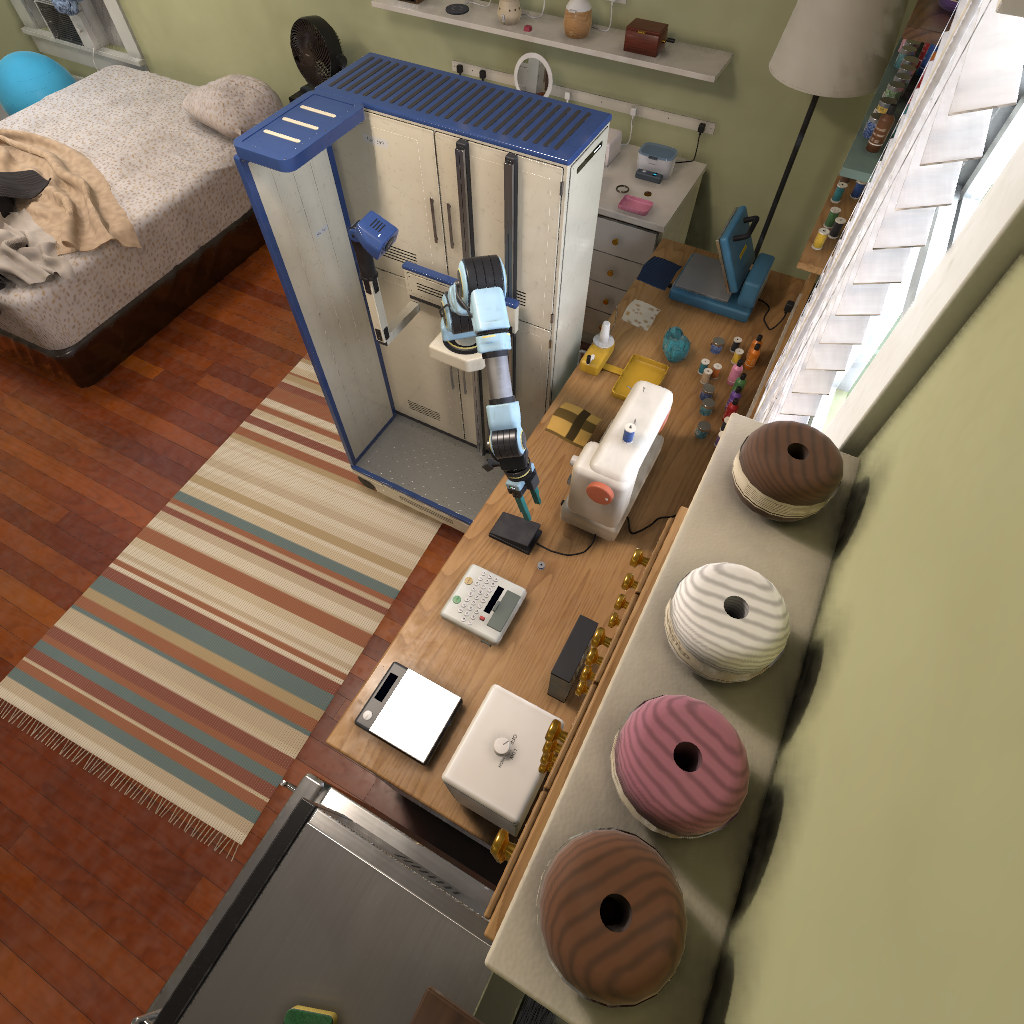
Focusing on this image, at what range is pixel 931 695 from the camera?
0.961ft

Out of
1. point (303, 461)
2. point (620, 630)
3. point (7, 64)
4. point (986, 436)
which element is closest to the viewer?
point (986, 436)

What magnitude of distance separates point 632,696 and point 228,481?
2.609 metres

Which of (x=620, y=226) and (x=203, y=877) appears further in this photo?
(x=620, y=226)

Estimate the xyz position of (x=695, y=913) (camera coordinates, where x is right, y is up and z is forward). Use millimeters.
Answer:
(128, -280, 414)

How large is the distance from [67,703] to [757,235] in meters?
3.534

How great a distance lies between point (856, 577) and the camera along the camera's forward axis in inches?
18.86

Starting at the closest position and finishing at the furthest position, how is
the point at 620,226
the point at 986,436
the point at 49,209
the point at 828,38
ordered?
1. the point at 986,436
2. the point at 828,38
3. the point at 620,226
4. the point at 49,209

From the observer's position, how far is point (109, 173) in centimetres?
315.2

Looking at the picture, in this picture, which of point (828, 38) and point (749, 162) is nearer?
point (828, 38)

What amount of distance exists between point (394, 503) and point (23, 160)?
2.884 metres

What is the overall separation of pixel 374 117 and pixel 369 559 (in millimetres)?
1553

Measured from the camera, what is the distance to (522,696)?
4.702 ft

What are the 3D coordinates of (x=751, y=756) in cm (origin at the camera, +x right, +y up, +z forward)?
(18.9, -19.3, 46.9)

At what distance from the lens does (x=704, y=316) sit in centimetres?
216.1

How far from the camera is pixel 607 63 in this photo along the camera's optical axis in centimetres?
261.8

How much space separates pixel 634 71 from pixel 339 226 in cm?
165.4

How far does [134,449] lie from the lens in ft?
9.160

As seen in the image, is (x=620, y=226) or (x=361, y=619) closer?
(x=361, y=619)

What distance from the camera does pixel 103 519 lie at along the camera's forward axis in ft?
8.484

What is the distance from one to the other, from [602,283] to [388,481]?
1.385 meters

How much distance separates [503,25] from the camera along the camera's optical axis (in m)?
2.521

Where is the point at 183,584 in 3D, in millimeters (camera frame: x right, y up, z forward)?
(-1336, -295, 2414)
